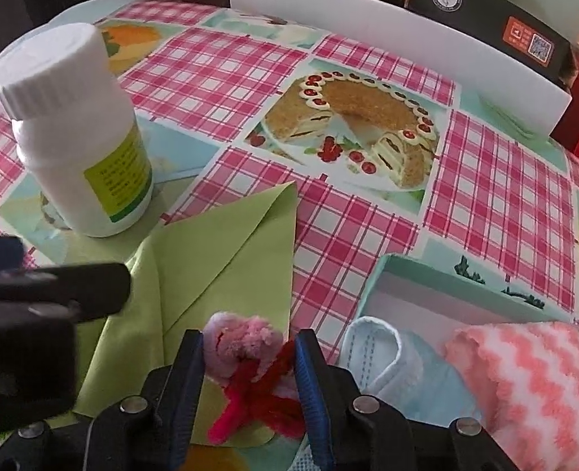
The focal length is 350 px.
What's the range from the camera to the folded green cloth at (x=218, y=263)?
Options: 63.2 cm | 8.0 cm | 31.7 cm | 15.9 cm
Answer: 15.9 cm
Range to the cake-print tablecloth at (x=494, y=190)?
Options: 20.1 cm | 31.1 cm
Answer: 20.1 cm
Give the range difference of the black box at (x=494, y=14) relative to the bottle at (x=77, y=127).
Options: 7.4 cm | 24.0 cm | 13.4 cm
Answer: 13.4 cm
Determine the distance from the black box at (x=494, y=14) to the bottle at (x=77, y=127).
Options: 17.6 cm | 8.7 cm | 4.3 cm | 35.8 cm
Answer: 35.8 cm
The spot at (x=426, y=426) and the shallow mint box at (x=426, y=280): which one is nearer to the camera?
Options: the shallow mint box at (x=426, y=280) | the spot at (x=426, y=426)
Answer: the spot at (x=426, y=426)
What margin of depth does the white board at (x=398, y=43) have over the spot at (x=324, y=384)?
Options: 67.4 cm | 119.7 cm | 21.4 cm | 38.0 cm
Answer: 21.4 cm
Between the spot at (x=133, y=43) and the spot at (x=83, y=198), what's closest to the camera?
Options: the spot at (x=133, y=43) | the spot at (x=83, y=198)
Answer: the spot at (x=83, y=198)
